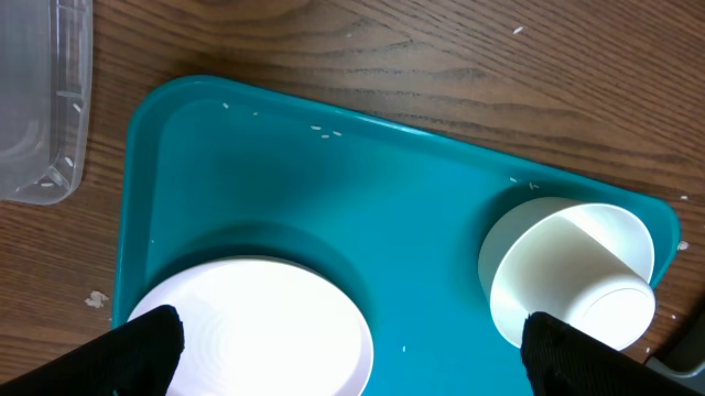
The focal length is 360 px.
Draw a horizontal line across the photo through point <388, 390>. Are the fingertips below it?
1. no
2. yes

1

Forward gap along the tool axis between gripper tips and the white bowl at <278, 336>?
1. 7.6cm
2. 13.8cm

2

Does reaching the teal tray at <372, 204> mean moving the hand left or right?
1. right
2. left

1

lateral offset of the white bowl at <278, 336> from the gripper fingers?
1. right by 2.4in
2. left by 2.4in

2

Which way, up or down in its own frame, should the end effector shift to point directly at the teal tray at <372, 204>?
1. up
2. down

2

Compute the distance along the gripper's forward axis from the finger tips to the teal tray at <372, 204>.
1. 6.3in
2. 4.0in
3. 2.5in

1

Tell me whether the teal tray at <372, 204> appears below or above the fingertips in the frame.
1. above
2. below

1

